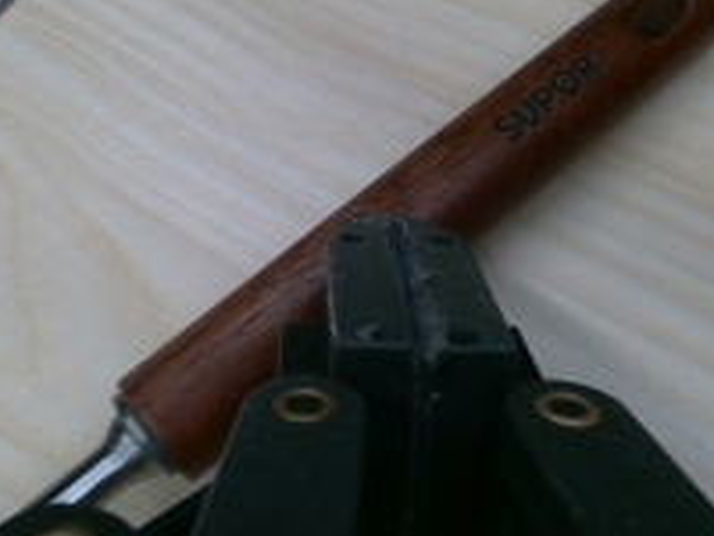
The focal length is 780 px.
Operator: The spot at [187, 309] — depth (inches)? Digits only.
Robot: 5.1
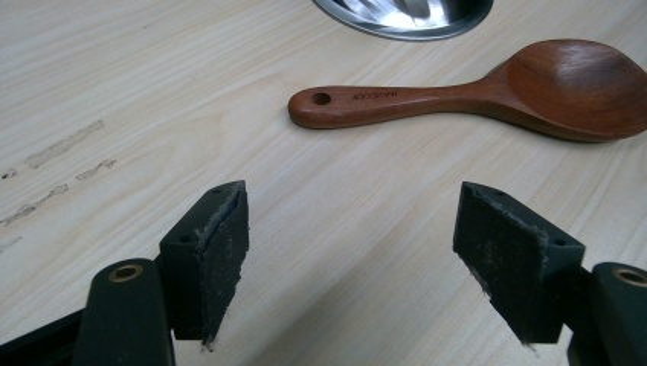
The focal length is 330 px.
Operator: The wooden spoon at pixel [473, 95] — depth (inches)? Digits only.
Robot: 7.2
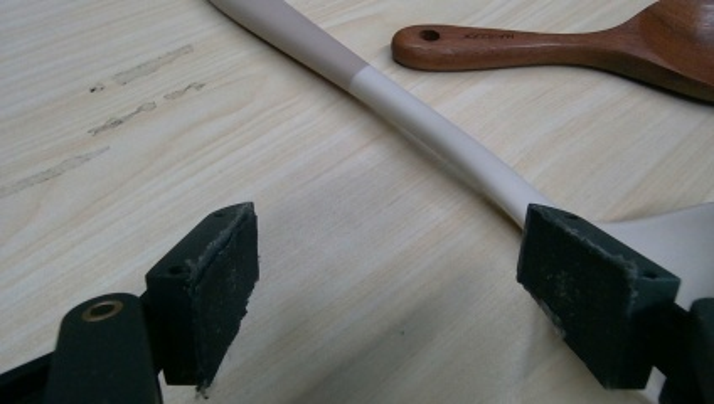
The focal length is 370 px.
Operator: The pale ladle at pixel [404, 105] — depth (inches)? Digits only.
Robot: 6.0
